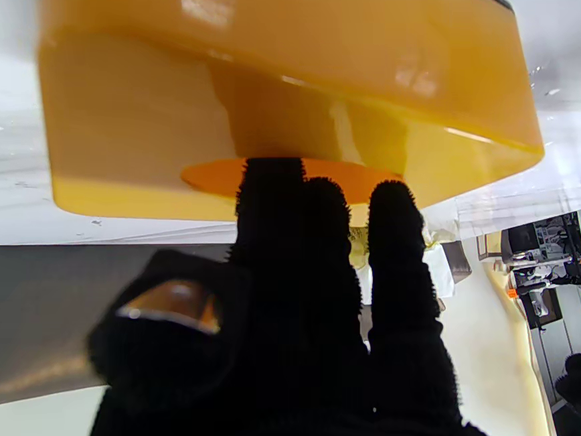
How far does the spot at <333, 27> lie from the point of view of this shot, in mm? No need to be exact. Say it as you would aloud.

Ninety-one millimetres

How far does the spot at <226, 33> lie from the point of view of this shot, in mm? No need to be exact. Say it as you would aloud.

Seventy-eight millimetres

How far does the spot at <491, 394> lie from the point of view of this shot, in mm? No need to be exact. Say it as you would aloud.

Eight hundred twenty-one millimetres

How far does the spot at <454, 314> lie from the point of view of this shot, in mm? No need to be exact. Say it as you would aloud.

Eight hundred forty millimetres

How far does the spot at <523, 10> lie from the point of view of this shot, in mm? No need to be exact. Say it as you would aloud.

One hundred sixty-three millimetres

How far does the spot at <566, 298> lie from the point of view of this shot, in mm? No need to be exact. Say it as you would aloud.

Four thousand two hundred thirty-eight millimetres

300 millimetres: is the spot at <138, 272> farther than that from the camera? Answer yes or no.

Yes

How much distance lies between the spot at <138, 272> and the spot at <454, 314>, point to point, in mm? No need to be exact. Say it as you would aloud.

Six hundred ninety-five millimetres

